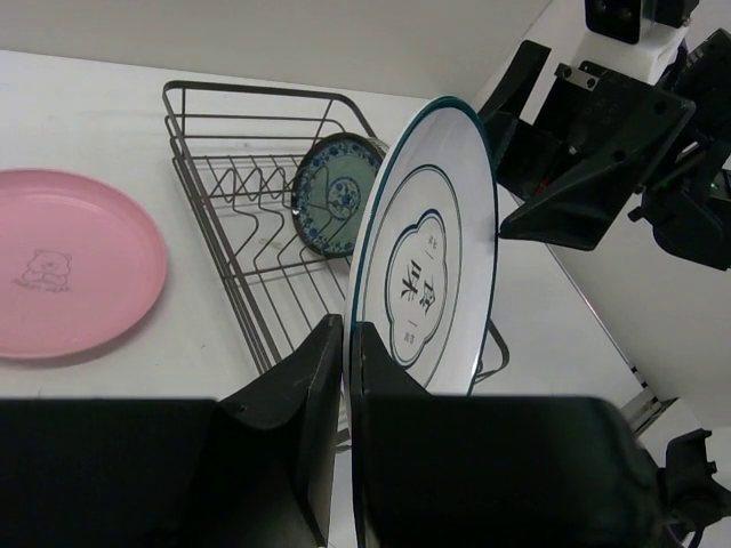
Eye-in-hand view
pixel (99,179) depth value ... 0.49 metres.
depth at pixel (315,379) ... 0.09 metres.
3D distance between pixel (569,264) and pixel (61,147) ... 0.86 metres.
the teal plate at (337,194) distance from pixel (89,454) ... 0.54 metres.
the teal plate at (337,194) observed depth ... 0.56 metres.
camera distance pixel (338,287) minus pixel (89,454) ... 0.53 metres.
relative depth pixel (569,264) wrt pixel (55,332) ... 0.52 metres.
camera-to-pixel (61,147) distance ... 0.48 metres.
